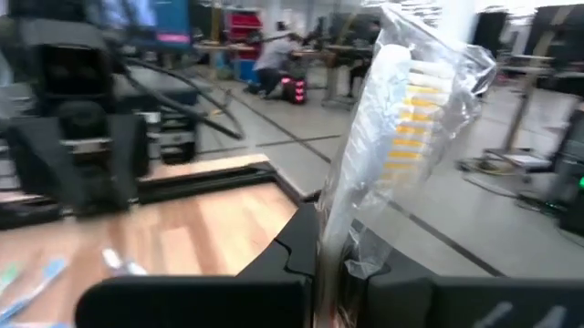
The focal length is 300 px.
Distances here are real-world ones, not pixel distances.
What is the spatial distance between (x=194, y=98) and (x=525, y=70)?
3.055 meters

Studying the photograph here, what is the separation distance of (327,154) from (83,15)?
9.912 feet

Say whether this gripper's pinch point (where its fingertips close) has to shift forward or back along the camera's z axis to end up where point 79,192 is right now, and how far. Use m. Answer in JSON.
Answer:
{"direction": "forward", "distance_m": 0.073}

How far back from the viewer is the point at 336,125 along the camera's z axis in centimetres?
416.4

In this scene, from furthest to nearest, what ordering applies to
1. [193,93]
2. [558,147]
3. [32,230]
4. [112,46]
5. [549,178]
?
[549,178]
[558,147]
[193,93]
[32,230]
[112,46]

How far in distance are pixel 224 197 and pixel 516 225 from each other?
7.931ft

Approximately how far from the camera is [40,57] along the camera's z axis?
208 millimetres

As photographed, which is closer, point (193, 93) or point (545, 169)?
point (193, 93)

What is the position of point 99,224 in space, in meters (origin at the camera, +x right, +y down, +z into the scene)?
(-0.354, 0.110, 0.543)

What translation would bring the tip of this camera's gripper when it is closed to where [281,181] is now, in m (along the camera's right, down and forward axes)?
(-0.035, 0.022, 0.602)

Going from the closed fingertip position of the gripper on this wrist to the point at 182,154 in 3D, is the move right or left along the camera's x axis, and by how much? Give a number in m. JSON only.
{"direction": "left", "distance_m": 0.118}

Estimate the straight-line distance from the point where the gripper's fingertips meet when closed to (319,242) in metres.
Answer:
0.032

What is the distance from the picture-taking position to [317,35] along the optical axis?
17.009 feet

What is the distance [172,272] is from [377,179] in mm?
460

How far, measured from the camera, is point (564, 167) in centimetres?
231.7

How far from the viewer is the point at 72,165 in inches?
7.62

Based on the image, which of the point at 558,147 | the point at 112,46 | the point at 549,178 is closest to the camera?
the point at 112,46

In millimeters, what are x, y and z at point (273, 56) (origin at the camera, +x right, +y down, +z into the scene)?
(-323, -1879, 5137)

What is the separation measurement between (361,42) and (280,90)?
156.7 centimetres

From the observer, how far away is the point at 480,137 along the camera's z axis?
3930 mm

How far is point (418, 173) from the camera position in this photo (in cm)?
6.9

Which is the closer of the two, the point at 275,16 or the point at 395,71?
the point at 395,71

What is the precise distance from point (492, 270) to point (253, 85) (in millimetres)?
4874

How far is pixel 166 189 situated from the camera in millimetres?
650

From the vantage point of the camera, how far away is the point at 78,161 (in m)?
0.234

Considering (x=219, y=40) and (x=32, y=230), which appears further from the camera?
(x=219, y=40)

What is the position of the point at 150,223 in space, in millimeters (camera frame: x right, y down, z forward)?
(-268, 111, 558)
